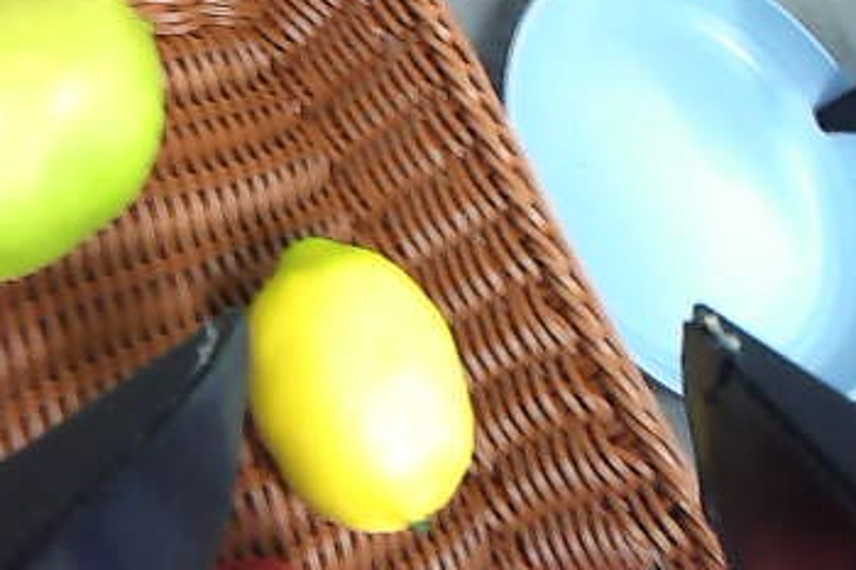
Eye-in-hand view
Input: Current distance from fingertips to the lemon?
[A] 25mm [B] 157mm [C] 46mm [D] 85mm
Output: [B]
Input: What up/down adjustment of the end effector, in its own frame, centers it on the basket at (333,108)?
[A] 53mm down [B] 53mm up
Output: [A]
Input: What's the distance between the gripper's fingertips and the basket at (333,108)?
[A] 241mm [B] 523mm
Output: [A]
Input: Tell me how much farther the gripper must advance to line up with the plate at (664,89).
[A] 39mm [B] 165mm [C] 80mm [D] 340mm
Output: [D]
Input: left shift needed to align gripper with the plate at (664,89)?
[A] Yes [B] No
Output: [B]
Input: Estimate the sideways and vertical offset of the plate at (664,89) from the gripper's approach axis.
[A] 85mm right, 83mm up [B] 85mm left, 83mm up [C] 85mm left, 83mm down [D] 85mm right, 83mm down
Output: [D]
